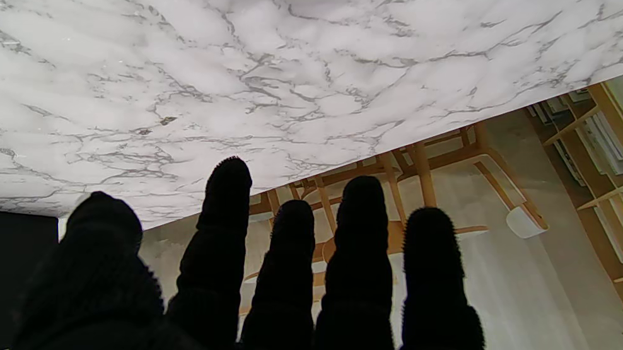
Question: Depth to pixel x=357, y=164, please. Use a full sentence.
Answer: The z-distance from the camera to pixel x=357, y=164 is 66.0 centimetres.

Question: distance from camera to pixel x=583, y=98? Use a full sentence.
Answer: From the viewpoint of this photo, pixel x=583, y=98 is 63.7 centimetres away.

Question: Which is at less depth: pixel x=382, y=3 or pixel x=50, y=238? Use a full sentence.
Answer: Of pixel x=382, y=3 and pixel x=50, y=238, the camera is closer to pixel x=382, y=3.

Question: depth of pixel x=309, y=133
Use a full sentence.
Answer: Pixel x=309, y=133 is at a depth of 34.1 centimetres.

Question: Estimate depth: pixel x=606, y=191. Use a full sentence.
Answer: Looking through the camera, pixel x=606, y=191 is about 59.2 centimetres away.

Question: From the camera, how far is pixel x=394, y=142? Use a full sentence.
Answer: The camera depth at pixel x=394, y=142 is 43.4 centimetres.

